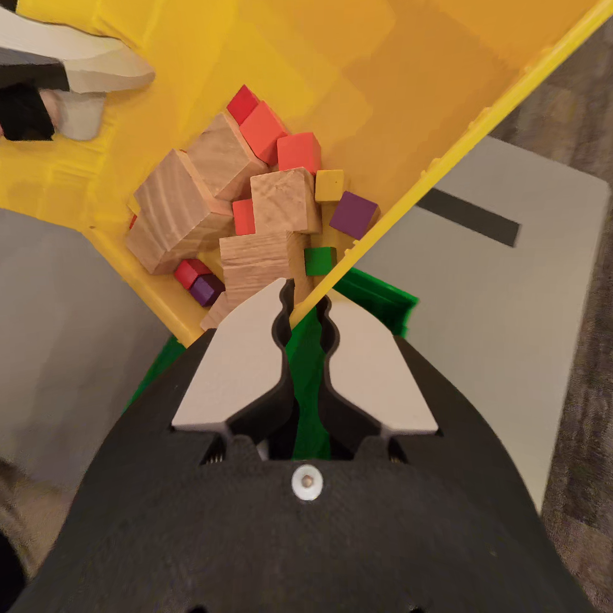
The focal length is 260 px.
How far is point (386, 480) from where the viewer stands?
0.050m

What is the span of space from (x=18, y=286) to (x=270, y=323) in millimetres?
485

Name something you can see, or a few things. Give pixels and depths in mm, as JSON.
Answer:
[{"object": "yellow box", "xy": [464, 139], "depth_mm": 91}, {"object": "purple cube", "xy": [353, 214], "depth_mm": 168}, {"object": "small green cube", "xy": [318, 260], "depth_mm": 179}]

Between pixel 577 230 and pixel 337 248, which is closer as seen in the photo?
pixel 337 248

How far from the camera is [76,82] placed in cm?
14.0

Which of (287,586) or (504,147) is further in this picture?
(504,147)

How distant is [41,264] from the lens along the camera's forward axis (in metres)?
0.379

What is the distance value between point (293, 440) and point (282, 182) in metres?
0.292

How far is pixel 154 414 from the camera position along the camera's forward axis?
0.065 m

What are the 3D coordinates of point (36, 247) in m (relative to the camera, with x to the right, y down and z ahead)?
(-0.404, -0.089, 0.385)

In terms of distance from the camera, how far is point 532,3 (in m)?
0.121

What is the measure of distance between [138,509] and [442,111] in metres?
0.222

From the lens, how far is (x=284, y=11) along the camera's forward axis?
0.169m

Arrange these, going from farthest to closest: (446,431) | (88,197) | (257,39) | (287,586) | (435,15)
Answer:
(88,197), (257,39), (435,15), (446,431), (287,586)

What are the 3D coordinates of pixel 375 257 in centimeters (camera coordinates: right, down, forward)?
(10.5, -7.5, 39.3)

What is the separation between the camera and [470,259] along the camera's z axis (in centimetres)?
39.4

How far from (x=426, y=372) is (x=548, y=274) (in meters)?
0.459

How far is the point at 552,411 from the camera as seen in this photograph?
34.0 centimetres
